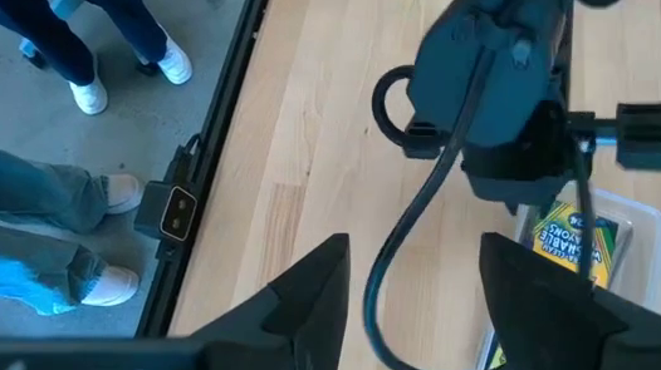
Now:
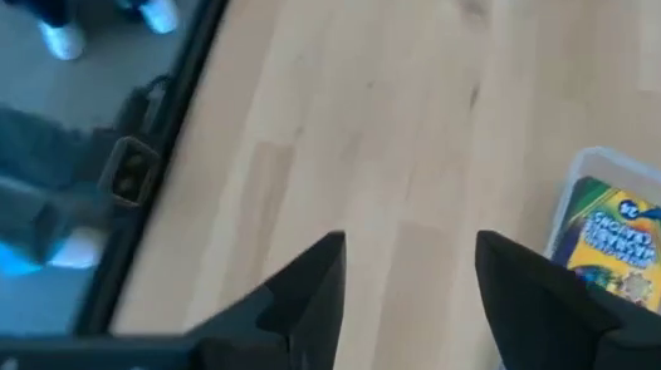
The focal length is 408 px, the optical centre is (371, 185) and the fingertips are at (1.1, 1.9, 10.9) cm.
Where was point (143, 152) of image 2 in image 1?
[186, 197]
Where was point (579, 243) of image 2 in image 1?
[538, 250]
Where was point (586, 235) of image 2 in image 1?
[543, 243]
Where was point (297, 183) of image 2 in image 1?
[307, 216]
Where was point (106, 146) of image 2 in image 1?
[159, 194]
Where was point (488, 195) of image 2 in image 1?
[464, 216]
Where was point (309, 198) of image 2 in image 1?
[318, 227]
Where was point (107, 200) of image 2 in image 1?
[160, 237]
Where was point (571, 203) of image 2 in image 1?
[528, 218]
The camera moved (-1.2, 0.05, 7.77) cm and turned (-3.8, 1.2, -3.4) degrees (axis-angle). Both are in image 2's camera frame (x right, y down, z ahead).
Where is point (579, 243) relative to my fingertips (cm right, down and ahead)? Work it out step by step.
Match in image 1: (538, 250)
Lens distortion: small
With the camera's turn undone = (538, 250) rotated by (3.8, -1.2, 3.4) degrees = (523, 231)
Disparity in x = 523 − 579 = -56 px
Pixels from centre = 523 − 371 = 152 px
Depth = (focal length × move right − pixels from centre × move ahead) / disparity = (408 × (-1.2) − 152 × 7.77) / (-56) = (-489.6 − 1181.04) / (-56) = -1670.64 / (-56) = 29.8 cm
Right of the camera = (x − centre x) × depth / focal length = (579 − 371) × 29.8 / 408 = 15.2 cm
Down from the camera = (y − centre y) × depth / focal length = (243 − 185) × 29.8 / 408 = 4.2 cm
Offset = (right, down, depth) − fingertips = (15.2, 4.2, 29.8) − (1.1, 1.9, 10.9) = (14.1, 2.3, 18.9) cm
Between the fingers? no
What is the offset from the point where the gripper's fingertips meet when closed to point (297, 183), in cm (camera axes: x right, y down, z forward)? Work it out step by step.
Match in image 1: (307, 216)
Lens distortion: small
With the camera's turn undone = (307, 216) rotated by (3.8, -1.2, 3.4) degrees = (297, 185)
Disparity in y = 185 − 183 = 2 px, too small to triangulate
Depth by eye ≈ 33.2 cm
Right of the camera = (x − centre x) × depth / focal length = (297 − 371) × 33.2 / 408 = -6.0 cm
Down from the camera = (y − centre y) × depth / focal length = (183 − 185) × 33.2 / 408 = -0.2 cm
Offset = (right, down, depth) − fingertips = (-6.0, -0.2, 33.2) − (1.1, 1.9, 10.9) = (-7.1, -2.1, 22.3) cm
Between the fingers? no
